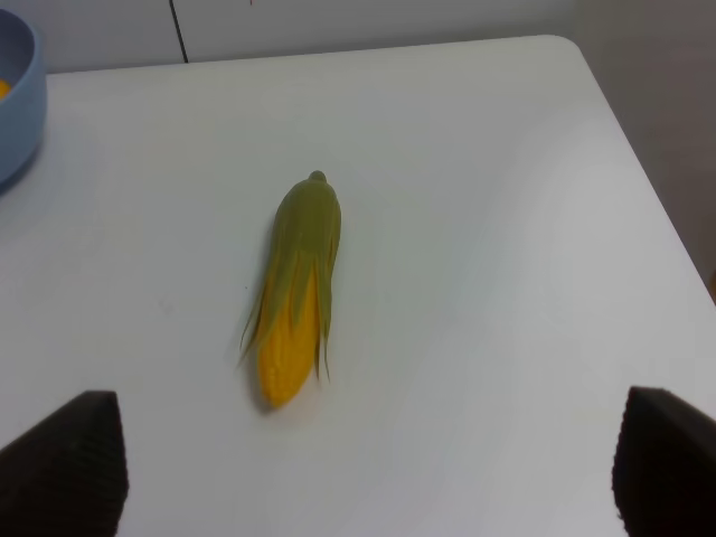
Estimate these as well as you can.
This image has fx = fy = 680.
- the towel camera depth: no towel in this image
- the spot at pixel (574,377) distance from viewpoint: 45 cm
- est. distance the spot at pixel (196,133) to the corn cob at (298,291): 24 cm
